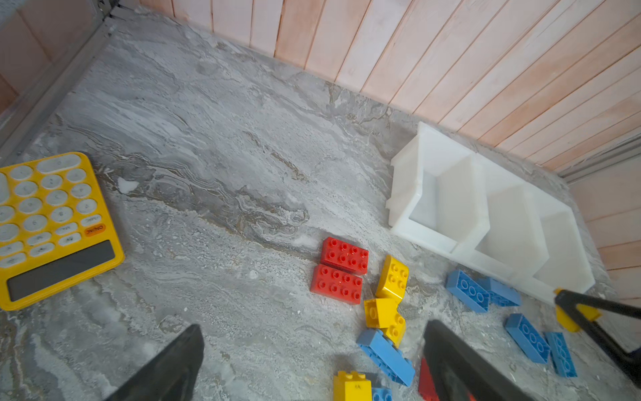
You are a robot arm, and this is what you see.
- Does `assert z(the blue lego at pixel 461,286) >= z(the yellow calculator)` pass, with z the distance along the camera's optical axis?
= yes
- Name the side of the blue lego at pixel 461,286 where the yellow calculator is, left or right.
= left
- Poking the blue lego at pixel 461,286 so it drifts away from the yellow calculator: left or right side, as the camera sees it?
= left
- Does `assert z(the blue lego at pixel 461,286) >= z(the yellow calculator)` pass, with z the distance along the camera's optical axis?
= yes
